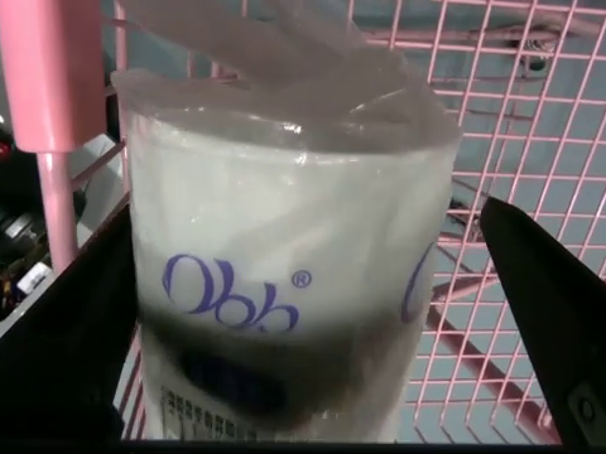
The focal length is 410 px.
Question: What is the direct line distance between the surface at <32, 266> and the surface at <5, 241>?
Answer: 90 millimetres.

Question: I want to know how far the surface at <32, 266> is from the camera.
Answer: 714 millimetres.

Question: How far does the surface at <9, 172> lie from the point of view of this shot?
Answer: 570 millimetres.

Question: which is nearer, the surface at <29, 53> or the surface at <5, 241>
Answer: The surface at <29, 53>.

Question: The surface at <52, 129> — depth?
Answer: 100 millimetres.

